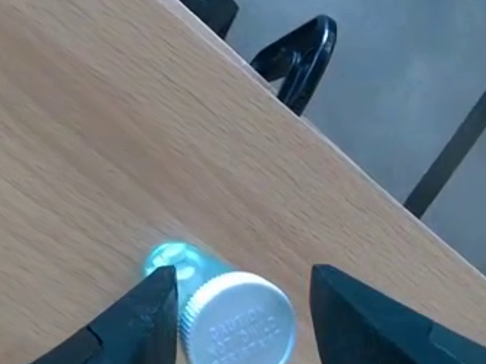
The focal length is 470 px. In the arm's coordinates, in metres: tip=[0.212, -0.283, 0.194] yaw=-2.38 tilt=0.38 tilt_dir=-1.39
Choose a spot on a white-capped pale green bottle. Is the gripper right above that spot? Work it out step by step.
White-capped pale green bottle: at (232, 327)
Spot straight below the gripper: (252, 284)
Gap right in the picture: about -0.008 m
Gap up in the picture: about -0.007 m
Picture right, in the arm's axes = (cos(yaw), sin(yaw)) = (cos(-2.38), sin(-2.38)) = (-0.724, -0.690)
Picture up, in the arm's axes = (-sin(yaw), cos(yaw)) = (0.690, -0.724)
Move = gap right * picture right + gap up * picture up = -0.008 * (-0.724, -0.690) + (-0.007) * (0.690, -0.724) = (0.001, 0.011) m
Goal = tip + move = (0.212, -0.283) + (0.001, 0.011) = (0.213, -0.272) m
Length of the move = sqrt(0.001^2 + 0.011^2) = 0.011 m
Lined up (within 0.02 m)? 0.011 < 0.02, so yes
